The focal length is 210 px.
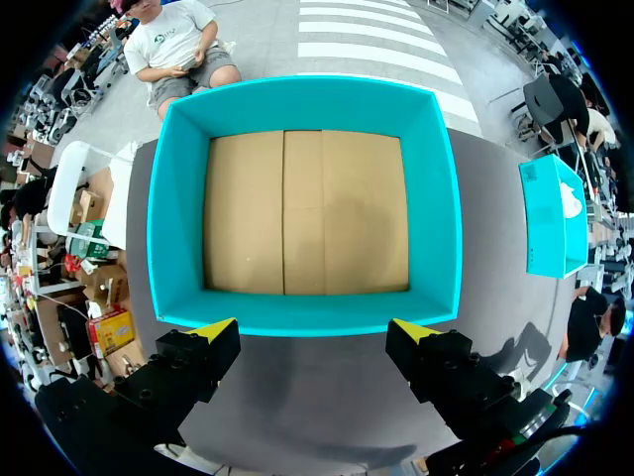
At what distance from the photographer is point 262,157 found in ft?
1.080

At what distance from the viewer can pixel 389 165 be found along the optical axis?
1.093 ft

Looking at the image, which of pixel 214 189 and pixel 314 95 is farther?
pixel 214 189

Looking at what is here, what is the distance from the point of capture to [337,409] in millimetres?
340

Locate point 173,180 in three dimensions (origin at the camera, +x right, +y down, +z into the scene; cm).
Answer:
(-20.1, -8.8, 24.0)

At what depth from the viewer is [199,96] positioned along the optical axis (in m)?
0.200

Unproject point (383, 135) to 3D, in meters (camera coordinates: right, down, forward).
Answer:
(0.126, -0.197, 0.333)

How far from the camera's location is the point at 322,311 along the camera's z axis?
9.91 inches

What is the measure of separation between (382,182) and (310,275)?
196 mm

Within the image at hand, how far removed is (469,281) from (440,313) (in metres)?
0.216

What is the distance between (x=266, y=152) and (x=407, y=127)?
0.245 meters

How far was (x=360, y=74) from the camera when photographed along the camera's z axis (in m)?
1.081

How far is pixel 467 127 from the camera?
1.029 m

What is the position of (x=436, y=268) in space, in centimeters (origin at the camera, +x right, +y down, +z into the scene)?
(16.4, 3.4, 24.8)

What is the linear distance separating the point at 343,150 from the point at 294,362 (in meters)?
0.386

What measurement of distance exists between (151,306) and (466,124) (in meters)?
1.882

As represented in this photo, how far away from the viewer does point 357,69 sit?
3.542ft

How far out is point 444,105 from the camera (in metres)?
1.057

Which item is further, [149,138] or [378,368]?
[149,138]

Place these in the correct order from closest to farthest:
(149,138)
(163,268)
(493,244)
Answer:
(163,268)
(493,244)
(149,138)

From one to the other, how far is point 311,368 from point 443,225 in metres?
0.324

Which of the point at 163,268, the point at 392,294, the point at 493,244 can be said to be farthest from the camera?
the point at 493,244
